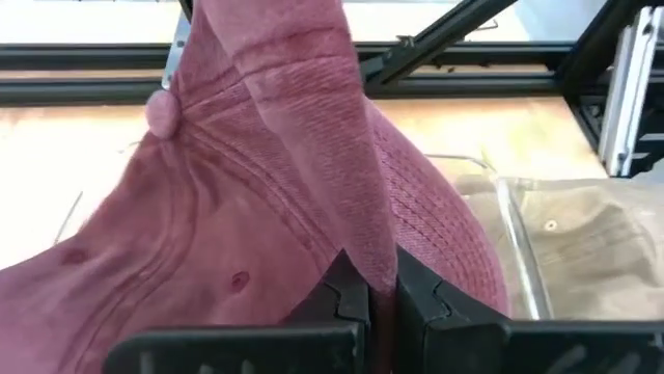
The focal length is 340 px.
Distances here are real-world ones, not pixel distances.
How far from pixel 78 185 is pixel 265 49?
29.2cm

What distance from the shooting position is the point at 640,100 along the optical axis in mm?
317

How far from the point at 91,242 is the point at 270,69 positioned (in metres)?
0.127

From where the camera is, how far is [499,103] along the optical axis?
352 millimetres

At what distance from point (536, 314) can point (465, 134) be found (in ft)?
0.572

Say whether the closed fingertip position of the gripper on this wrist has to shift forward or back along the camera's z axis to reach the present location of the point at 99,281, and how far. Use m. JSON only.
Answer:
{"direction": "forward", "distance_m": 0.034}

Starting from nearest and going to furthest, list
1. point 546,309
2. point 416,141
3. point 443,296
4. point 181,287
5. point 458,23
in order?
point 443,296, point 181,287, point 546,309, point 458,23, point 416,141

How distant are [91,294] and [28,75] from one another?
0.317 m

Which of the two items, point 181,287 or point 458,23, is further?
point 458,23

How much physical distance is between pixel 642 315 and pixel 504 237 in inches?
3.35

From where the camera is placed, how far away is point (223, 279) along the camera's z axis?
14.0 cm

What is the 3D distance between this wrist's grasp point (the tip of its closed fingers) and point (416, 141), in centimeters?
23.4

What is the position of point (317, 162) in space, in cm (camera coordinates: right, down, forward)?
(-0.4, -0.7, 8.1)

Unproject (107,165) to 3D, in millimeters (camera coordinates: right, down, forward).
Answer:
(-203, -22, 297)

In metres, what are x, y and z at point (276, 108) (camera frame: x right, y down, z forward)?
(-0.014, -0.020, 0.082)

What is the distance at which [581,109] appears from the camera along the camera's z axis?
1.153 feet

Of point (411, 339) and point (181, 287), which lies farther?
point (181, 287)

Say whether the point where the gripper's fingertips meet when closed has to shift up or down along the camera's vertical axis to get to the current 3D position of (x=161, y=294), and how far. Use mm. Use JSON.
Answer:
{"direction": "down", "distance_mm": 26}

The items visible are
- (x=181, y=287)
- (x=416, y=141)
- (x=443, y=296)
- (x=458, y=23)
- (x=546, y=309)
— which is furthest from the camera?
(x=416, y=141)

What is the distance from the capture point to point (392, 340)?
79 millimetres

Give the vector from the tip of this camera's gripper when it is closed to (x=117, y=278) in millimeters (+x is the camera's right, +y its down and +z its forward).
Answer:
(-105, 19, 35)

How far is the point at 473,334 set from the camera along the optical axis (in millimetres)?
43

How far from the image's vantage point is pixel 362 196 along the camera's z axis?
8.0 centimetres

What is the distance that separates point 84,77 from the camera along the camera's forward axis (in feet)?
1.093

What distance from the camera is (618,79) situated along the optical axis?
0.328m

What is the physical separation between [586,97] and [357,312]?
41.9cm

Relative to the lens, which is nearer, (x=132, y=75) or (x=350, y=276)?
(x=350, y=276)
